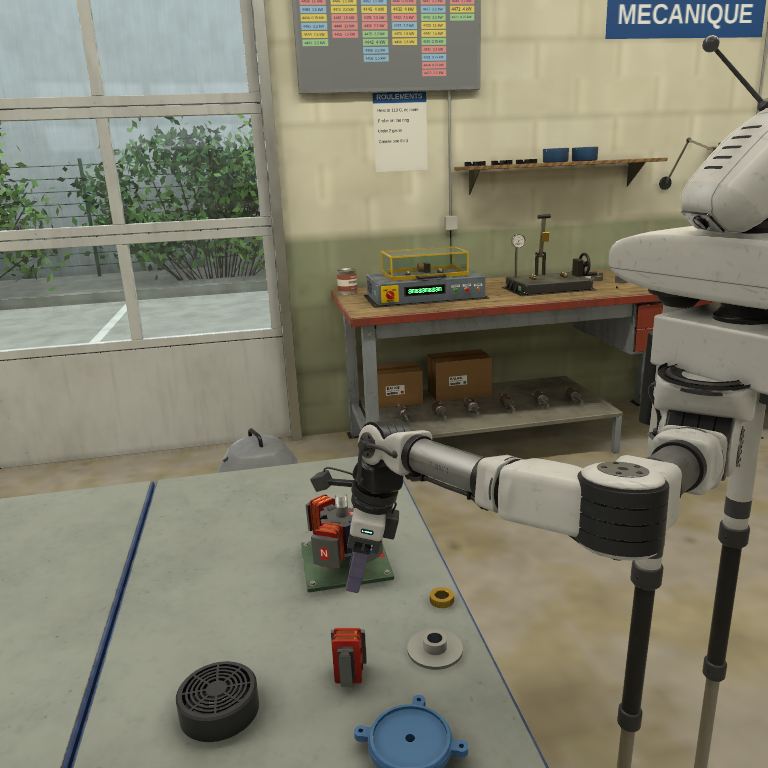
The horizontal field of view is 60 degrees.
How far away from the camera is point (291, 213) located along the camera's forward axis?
12.156ft

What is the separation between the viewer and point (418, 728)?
92.2 cm

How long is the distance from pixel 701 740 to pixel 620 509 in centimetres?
128.6

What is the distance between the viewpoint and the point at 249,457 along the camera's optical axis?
2.793 metres

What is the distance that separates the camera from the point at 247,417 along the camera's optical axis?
4031 millimetres

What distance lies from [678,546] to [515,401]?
1293 millimetres

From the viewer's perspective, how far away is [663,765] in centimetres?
179.1

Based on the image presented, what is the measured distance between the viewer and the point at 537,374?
4.298 meters

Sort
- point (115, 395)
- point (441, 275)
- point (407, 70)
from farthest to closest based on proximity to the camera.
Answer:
point (115, 395) → point (407, 70) → point (441, 275)

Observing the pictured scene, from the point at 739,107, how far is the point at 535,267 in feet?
5.613

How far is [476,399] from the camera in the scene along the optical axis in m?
3.899

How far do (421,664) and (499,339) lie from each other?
3262 millimetres

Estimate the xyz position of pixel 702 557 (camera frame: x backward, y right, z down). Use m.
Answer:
(-2.704, 1.299, 0.708)

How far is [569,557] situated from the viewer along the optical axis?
2.744 meters

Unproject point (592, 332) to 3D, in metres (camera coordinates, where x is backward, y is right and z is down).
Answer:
(-3.868, 1.217, -0.300)

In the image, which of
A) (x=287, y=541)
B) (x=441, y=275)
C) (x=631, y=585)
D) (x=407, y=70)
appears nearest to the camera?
(x=287, y=541)

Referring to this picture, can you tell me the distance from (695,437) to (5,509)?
5.159 feet

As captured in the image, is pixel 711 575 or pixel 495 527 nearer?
pixel 711 575

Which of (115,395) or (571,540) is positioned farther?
(115,395)

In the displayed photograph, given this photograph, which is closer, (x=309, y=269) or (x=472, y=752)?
(x=472, y=752)

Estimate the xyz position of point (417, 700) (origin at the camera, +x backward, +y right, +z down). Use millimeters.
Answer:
(-976, 49, 466)

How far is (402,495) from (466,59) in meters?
2.861

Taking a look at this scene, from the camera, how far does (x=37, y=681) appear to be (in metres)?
1.073
